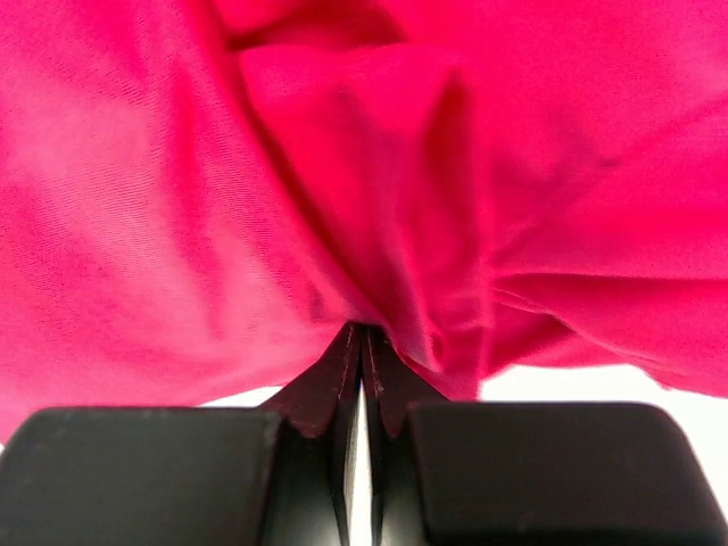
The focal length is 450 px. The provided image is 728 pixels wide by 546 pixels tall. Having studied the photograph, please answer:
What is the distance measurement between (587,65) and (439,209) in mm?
41

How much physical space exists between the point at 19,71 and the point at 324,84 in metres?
0.068

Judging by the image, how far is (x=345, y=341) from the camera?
12.1 cm

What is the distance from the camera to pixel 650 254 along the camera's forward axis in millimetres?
100

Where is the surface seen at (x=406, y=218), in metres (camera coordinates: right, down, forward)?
(0.011, -0.012, 0.107)

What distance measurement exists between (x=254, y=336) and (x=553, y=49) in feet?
0.356

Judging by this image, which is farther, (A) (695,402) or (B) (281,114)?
(A) (695,402)

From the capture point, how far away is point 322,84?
0.303ft

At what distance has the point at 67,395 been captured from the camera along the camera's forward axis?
0.518 feet

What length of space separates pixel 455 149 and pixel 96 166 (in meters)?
0.084

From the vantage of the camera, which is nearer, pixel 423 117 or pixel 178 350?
pixel 423 117

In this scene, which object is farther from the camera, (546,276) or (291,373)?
(291,373)

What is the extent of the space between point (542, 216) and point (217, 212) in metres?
0.077

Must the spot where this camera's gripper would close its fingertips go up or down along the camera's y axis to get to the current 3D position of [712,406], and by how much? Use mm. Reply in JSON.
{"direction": "down", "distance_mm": 26}

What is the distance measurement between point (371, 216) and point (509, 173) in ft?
0.108

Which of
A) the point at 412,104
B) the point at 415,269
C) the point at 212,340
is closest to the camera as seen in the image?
the point at 412,104

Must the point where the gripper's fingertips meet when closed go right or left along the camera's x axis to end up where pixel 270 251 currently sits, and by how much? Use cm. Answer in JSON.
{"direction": "left", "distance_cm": 2.3}

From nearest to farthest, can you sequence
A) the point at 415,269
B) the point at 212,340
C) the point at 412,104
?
the point at 412,104
the point at 415,269
the point at 212,340

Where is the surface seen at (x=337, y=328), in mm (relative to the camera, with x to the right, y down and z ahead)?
(-7, 17, 134)

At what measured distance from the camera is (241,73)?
0.309ft

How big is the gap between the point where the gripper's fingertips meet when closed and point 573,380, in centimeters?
7.8

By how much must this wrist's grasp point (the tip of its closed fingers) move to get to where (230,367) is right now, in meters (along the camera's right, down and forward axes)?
(-0.044, 0.012, 0.004)

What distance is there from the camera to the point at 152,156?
0.101 metres

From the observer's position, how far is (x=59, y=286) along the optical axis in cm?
13.0

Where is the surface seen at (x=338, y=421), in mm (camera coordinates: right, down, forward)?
(-3, 24, 70)

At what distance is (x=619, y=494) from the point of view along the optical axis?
0.095 feet

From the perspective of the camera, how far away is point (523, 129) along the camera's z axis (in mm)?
94
